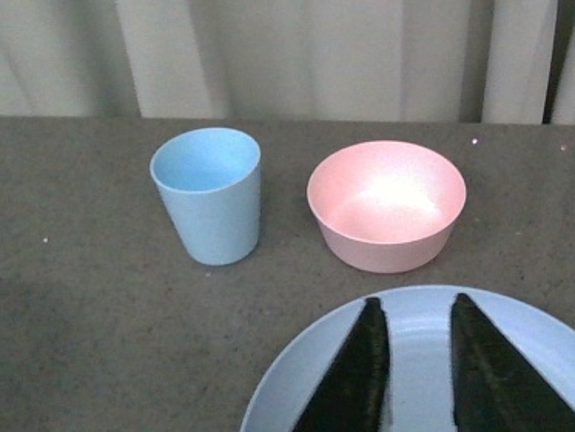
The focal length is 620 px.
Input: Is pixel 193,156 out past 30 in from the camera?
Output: no
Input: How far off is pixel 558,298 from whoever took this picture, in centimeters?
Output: roughly 42.2 cm
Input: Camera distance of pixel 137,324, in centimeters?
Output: roughly 44.5 cm
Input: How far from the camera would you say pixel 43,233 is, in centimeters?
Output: roughly 53.0 cm
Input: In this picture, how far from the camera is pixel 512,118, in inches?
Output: roughly 23.2 in
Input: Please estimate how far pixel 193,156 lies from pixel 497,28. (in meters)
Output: roughly 0.298 m
